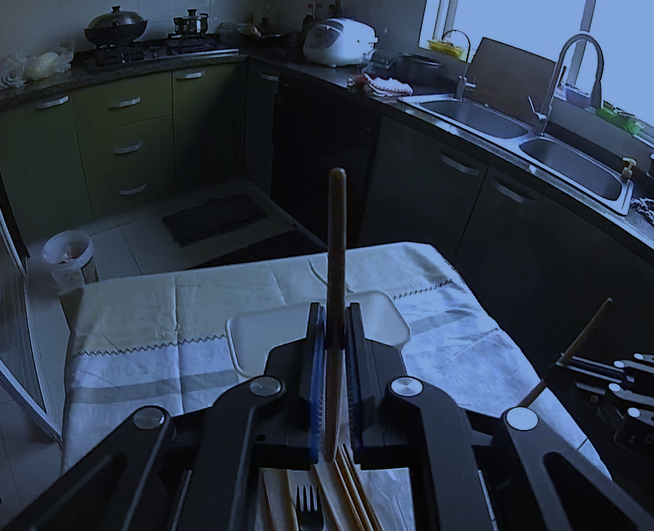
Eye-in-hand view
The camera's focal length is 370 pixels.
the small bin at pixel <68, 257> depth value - 130.5 cm
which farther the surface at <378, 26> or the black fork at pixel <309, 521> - The surface at <378, 26>
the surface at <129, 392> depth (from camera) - 37.4 cm
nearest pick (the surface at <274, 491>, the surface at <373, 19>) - The surface at <274, 491>
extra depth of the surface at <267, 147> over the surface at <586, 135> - 63.4 cm
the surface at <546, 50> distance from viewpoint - 113.7 cm
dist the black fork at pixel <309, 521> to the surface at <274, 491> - 4.7 cm
